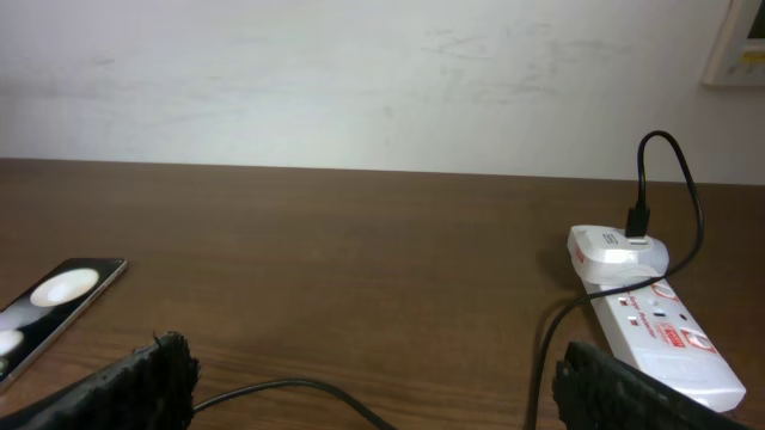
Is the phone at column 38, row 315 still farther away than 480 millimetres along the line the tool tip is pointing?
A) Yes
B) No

B) No

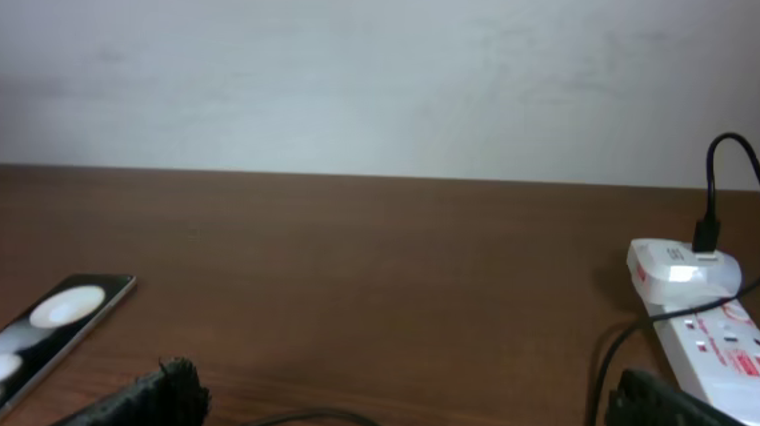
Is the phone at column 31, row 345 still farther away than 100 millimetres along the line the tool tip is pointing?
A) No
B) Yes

B) Yes

